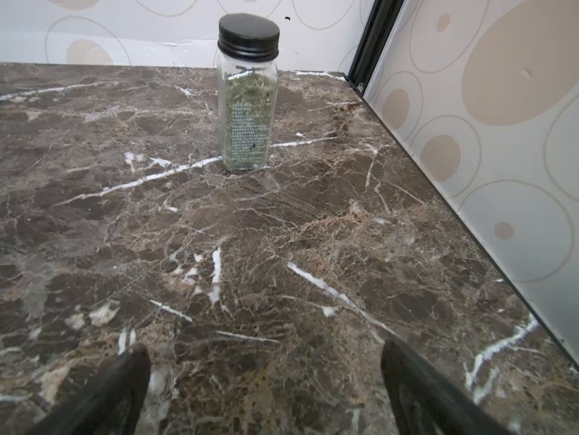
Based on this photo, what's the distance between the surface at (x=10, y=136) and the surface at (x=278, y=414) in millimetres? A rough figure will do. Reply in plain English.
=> The Euclidean distance from the surface at (x=10, y=136) to the surface at (x=278, y=414) measures 309mm.
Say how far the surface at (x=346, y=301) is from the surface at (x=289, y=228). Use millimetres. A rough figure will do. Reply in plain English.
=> The surface at (x=346, y=301) and the surface at (x=289, y=228) sit about 67mm from each other.
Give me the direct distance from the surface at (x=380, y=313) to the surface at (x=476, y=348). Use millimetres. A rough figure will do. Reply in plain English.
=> A string stretched from the surface at (x=380, y=313) to the surface at (x=476, y=348) would measure 67mm.
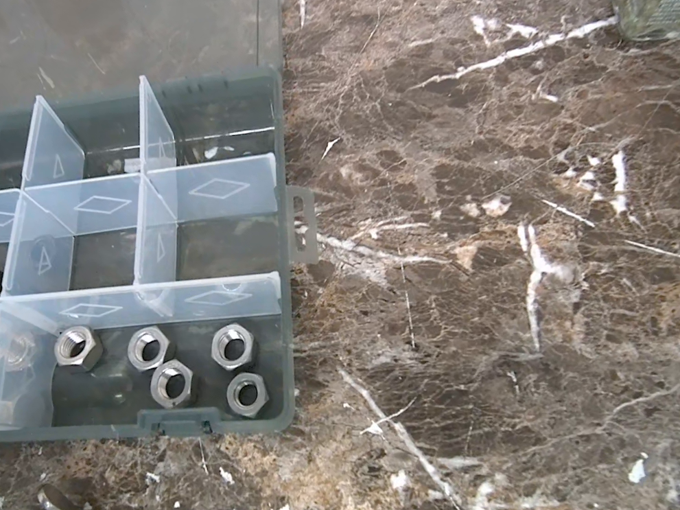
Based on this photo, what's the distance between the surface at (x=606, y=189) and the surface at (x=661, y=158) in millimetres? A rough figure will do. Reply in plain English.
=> The Euclidean distance from the surface at (x=606, y=189) to the surface at (x=661, y=158) measures 37mm.
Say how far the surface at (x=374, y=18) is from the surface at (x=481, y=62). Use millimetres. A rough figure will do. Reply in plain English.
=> The surface at (x=374, y=18) and the surface at (x=481, y=62) sit about 83mm from each other.
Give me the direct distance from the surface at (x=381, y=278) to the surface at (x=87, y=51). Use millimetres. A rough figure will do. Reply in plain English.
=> A string stretched from the surface at (x=381, y=278) to the surface at (x=87, y=51) would measure 293mm.
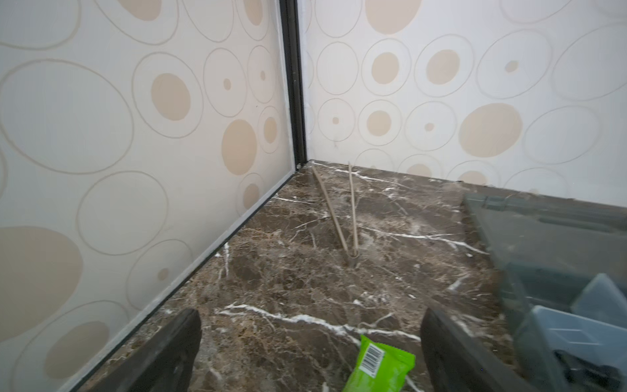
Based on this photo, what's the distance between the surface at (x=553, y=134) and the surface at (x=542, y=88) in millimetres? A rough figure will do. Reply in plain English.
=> The Euclidean distance from the surface at (x=553, y=134) to the surface at (x=542, y=88) measures 87mm.
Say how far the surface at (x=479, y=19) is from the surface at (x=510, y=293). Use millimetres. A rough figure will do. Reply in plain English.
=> The surface at (x=479, y=19) and the surface at (x=510, y=293) sit about 433mm from each other.
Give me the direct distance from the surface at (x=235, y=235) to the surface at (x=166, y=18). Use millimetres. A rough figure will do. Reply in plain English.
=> A string stretched from the surface at (x=235, y=235) to the surface at (x=166, y=18) would measure 305mm.
